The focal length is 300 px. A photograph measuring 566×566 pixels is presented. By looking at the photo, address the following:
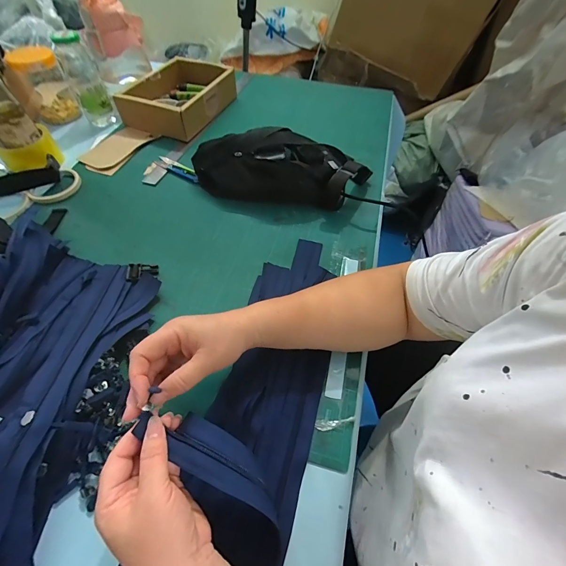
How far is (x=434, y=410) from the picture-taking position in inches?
9.91

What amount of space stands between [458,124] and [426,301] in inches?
44.35

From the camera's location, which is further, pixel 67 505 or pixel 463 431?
pixel 67 505

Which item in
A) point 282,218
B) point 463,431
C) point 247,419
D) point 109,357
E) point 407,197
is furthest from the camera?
point 407,197

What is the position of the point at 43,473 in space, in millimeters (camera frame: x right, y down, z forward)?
(-232, 184, 292)

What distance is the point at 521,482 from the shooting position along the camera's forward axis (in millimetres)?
190

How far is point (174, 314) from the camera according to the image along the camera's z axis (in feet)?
1.362

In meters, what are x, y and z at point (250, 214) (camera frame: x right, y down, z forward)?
(-0.057, -0.120, 0.530)

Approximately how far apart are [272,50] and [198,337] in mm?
1647

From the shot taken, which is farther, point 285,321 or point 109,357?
point 109,357

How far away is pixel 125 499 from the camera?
0.763 ft

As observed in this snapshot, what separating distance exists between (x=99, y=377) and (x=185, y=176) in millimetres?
399

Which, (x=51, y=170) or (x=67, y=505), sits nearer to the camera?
(x=67, y=505)

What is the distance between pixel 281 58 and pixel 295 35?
0.381 ft

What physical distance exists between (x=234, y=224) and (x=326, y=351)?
0.269 meters

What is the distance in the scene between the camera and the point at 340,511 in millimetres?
294

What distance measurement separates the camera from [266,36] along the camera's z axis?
4.513 ft

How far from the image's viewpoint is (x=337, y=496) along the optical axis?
30.1 cm

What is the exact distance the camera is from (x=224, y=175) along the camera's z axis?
1.723ft

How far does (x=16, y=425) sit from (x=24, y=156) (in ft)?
1.701

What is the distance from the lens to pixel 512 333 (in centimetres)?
23.7

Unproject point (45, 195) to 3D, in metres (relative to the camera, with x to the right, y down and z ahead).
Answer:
(-0.429, -0.159, 0.545)

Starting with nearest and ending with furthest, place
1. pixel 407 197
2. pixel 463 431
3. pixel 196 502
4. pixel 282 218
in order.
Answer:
pixel 463 431
pixel 196 502
pixel 282 218
pixel 407 197
